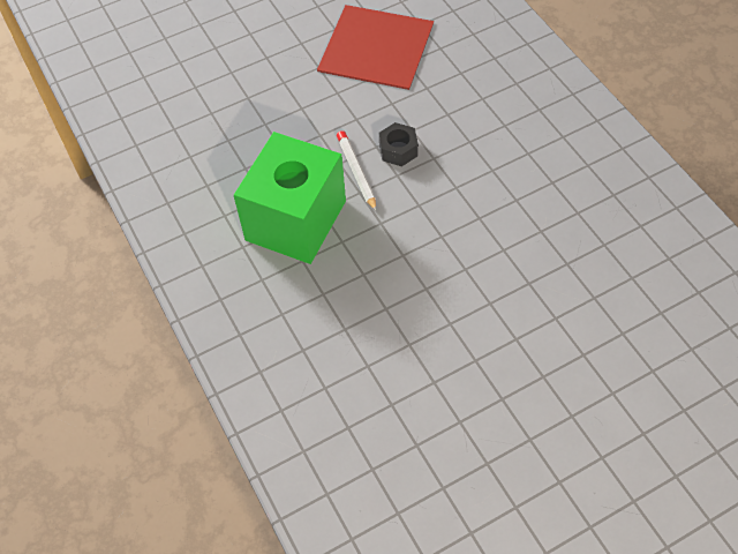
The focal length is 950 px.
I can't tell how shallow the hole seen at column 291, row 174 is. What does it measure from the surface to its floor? Around 17 mm.
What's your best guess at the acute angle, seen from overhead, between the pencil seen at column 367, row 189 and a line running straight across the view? Around 70 degrees.
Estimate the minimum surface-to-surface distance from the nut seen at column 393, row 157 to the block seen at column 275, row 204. Around 64 mm.
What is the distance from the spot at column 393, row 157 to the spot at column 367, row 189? Around 49 mm.
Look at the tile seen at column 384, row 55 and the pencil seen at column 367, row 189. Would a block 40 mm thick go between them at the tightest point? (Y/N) Y.
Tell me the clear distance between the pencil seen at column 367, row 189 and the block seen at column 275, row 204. Around 18 mm.
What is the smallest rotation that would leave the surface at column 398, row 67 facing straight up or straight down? Around 0 degrees.
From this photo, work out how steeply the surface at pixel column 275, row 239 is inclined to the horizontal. Around 90 degrees.
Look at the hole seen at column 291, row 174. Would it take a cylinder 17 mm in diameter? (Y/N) Y.
